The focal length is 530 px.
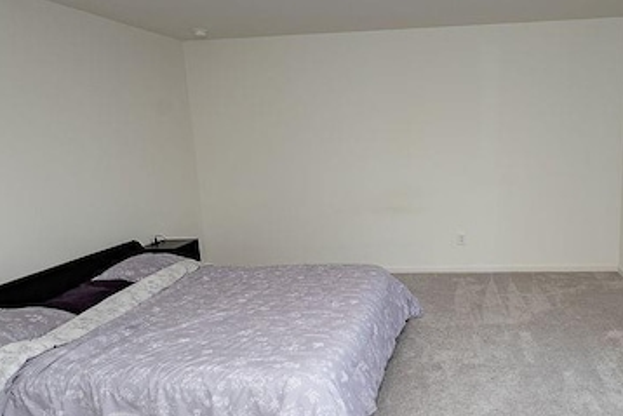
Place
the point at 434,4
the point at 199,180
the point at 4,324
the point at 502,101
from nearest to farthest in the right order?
the point at 4,324 → the point at 434,4 → the point at 502,101 → the point at 199,180

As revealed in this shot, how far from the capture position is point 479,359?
3.16m

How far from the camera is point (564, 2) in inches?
153

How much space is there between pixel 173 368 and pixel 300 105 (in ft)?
11.6

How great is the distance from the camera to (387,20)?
4.57 meters

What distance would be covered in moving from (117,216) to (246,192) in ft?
4.94

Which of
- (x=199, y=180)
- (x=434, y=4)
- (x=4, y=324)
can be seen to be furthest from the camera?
(x=199, y=180)

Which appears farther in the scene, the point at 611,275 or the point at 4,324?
the point at 611,275

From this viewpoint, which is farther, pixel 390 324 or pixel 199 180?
pixel 199 180

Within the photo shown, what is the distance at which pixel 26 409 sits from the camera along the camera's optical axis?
2519 mm

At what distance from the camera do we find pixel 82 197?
13.8 feet

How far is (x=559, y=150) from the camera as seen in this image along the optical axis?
476 cm

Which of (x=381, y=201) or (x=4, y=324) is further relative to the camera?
(x=381, y=201)

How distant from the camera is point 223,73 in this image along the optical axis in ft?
18.5

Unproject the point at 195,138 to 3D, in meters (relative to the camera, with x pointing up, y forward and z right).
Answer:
(0.71, 5.83, -1.14)

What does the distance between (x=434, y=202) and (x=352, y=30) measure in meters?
1.82

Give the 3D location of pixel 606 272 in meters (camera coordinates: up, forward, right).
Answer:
(-0.62, 4.71, 2.87)

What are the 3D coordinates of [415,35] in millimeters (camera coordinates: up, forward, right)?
(1636, 5011, 1006)

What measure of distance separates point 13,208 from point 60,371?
1499 mm

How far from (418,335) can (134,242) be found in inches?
93.8

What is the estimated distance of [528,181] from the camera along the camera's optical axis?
490 centimetres

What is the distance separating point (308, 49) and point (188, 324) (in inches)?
129

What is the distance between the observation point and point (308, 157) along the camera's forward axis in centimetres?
550
